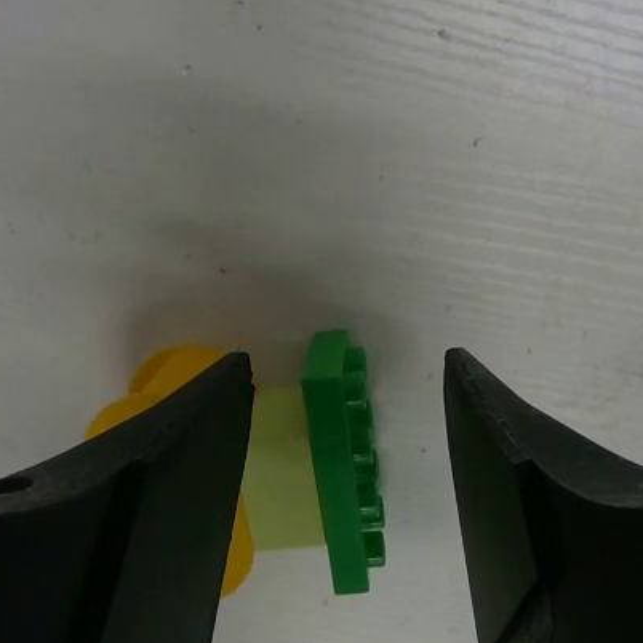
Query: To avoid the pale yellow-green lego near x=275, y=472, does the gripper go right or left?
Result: right
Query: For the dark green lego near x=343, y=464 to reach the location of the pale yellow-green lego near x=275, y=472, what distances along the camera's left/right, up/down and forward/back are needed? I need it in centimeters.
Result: left 1.7 cm; down 0.3 cm; forward 0.2 cm
